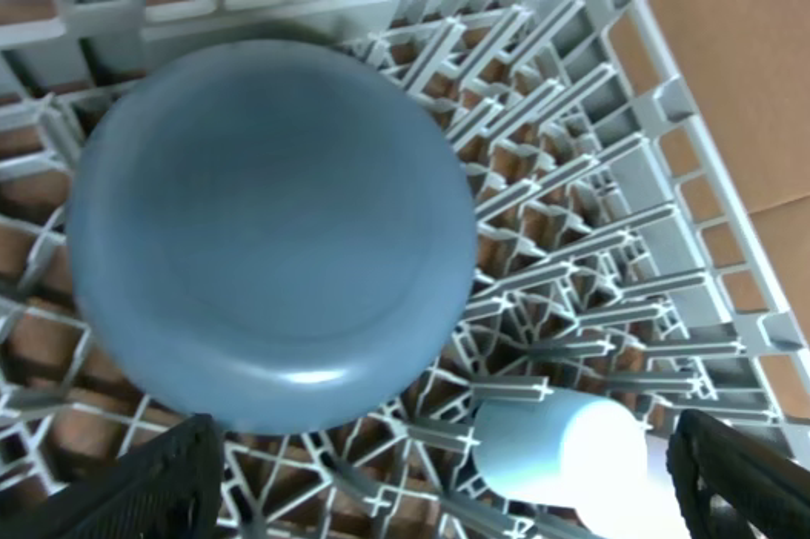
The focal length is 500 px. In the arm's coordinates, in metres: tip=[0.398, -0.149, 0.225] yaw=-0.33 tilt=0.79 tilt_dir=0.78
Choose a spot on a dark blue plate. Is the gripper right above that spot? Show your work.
Dark blue plate: pixel (265, 231)
Spot straight below the gripper: (309, 430)
Error right in the image ~ -0.028 m
Error up in the image ~ 0.080 m
Image right, in the arm's axes = (cos(yaw), sin(yaw)) = (cos(-0.33), sin(-0.33)) = (0.946, -0.324)
Image up, in the arm's axes = (-sin(yaw), cos(yaw)) = (0.324, 0.946)
Move = error right * image right + error up * image up = -0.028 * (0.946, -0.324) + 0.080 * (0.324, 0.946) = (-0.001, 0.085) m
New position = tip + move = (0.398, -0.149) + (-0.001, 0.085) = (0.397, -0.064) m
Distance to move = sqrt((-0.001)**2 + 0.085**2) = 0.085 m
Lined up (within 0.02 m)? 0.085 >= 0.02, so no
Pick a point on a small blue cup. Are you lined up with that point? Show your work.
Small blue cup: pixel (572, 452)
Spot straight below the gripper: (309, 430)
Error right in the image ~ 0.132 m
Error up in the image ~ -0.012 m
Image right, in the arm's axes = (cos(yaw), sin(yaw)) = (cos(-0.33), sin(-0.33)) = (0.946, -0.324)
Image up, in the arm's axes = (-sin(yaw), cos(yaw)) = (0.324, 0.946)
Move = error right * image right + error up * image up = 0.132 * (0.946, -0.324) + (-0.012) * (0.324, 0.946) = (0.121, -0.054) m
New position = tip + move = (0.398, -0.149) + (0.121, -0.054) = (0.519, -0.203) m
Distance to move = sqrt(0.121**2 + (-0.054)**2) = 0.133 m
Lined up (within 0.02 m)? 0.133 >= 0.02, so no
